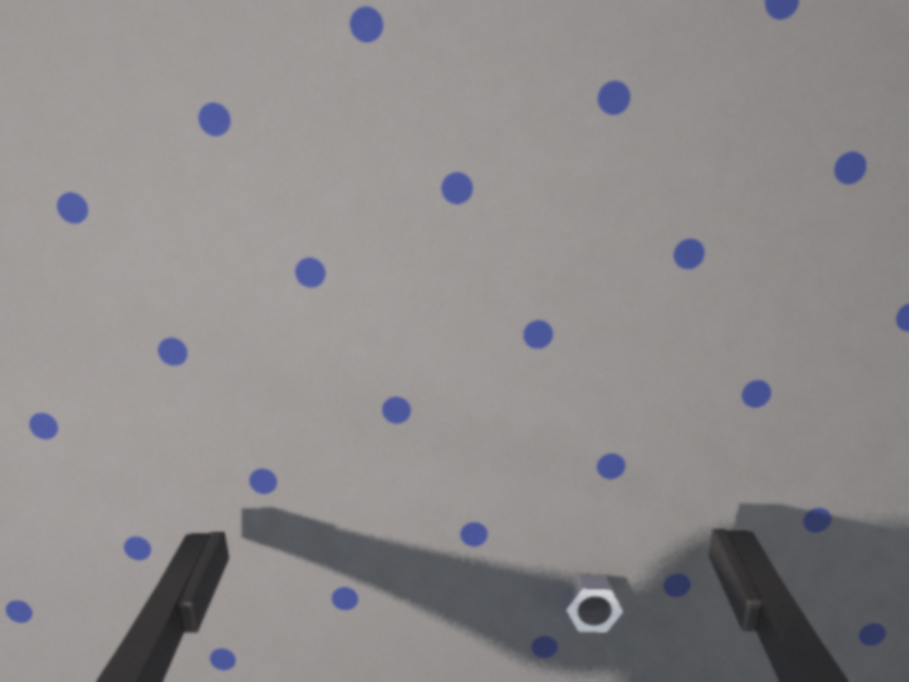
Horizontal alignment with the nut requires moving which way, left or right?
Right
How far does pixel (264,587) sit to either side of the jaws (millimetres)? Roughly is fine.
41 mm left
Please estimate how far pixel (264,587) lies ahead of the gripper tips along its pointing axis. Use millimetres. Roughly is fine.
About 7 mm
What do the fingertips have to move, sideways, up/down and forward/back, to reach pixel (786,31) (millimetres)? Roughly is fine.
52 mm right; 86 mm up; 22 mm forward
